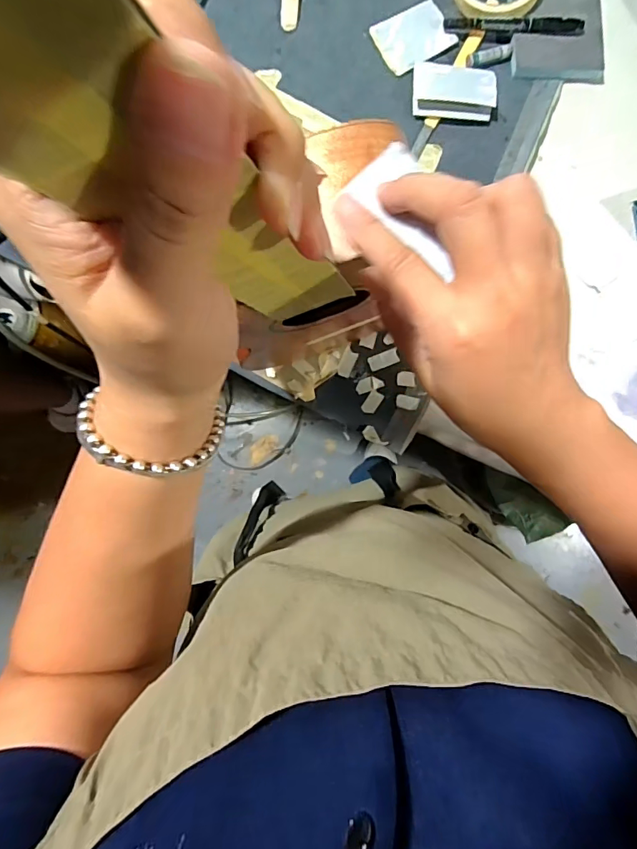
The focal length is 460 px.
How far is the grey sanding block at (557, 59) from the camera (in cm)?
49.0
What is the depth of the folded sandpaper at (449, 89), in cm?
47.7
